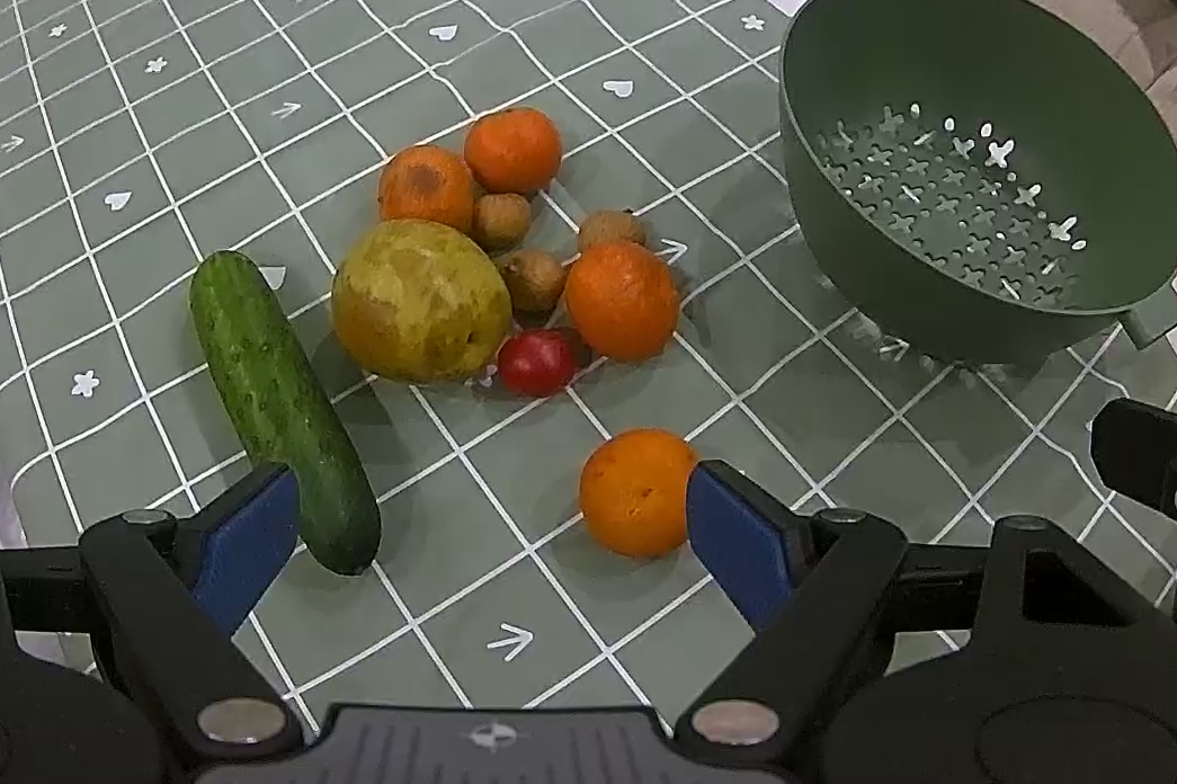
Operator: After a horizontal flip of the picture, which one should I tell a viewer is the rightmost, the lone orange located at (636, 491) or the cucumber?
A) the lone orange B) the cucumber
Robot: B
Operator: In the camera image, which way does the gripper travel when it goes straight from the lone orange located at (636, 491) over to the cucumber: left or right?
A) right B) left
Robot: B
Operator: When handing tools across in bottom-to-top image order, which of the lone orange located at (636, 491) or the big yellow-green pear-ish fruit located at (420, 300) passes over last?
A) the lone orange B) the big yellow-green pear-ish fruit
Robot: B
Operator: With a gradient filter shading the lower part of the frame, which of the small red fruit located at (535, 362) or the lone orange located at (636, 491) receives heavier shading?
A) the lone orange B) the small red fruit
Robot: A
